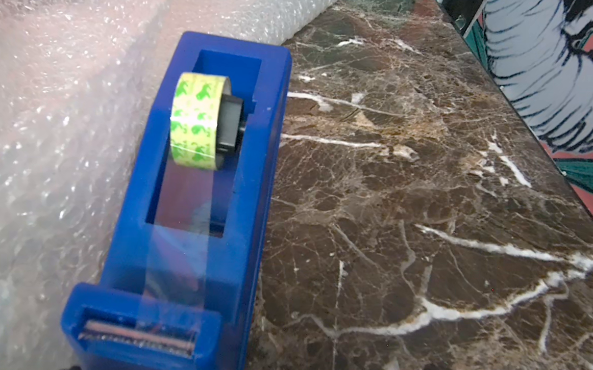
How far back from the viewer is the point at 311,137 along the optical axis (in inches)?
9.38

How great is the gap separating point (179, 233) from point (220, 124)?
42 millimetres

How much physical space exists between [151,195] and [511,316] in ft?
0.601

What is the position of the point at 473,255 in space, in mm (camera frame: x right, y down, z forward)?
(96, 37, 208)

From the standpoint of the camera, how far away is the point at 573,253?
0.224 metres

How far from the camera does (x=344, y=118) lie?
25.7 centimetres

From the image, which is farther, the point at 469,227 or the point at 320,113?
the point at 320,113

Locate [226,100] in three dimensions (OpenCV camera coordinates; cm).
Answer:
(-2.8, -3.1, 13.3)

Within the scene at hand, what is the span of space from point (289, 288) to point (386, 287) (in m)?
0.050

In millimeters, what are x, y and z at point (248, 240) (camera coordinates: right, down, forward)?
(-18, 19, 121)

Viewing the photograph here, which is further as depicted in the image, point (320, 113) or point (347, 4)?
point (347, 4)

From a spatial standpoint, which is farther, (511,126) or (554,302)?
(511,126)

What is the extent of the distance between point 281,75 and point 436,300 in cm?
12.9

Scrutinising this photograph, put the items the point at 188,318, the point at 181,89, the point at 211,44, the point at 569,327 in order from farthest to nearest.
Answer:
1. the point at 569,327
2. the point at 211,44
3. the point at 181,89
4. the point at 188,318

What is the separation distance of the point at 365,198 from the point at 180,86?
0.129 meters

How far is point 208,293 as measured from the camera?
112mm

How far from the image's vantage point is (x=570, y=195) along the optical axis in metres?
0.253

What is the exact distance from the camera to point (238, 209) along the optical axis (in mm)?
125

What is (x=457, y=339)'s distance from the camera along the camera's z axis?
0.175 metres

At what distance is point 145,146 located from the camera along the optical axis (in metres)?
0.128

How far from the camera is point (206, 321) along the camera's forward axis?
0.292 ft

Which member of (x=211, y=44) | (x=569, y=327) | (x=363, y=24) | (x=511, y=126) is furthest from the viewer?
(x=363, y=24)

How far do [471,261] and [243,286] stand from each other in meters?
0.144
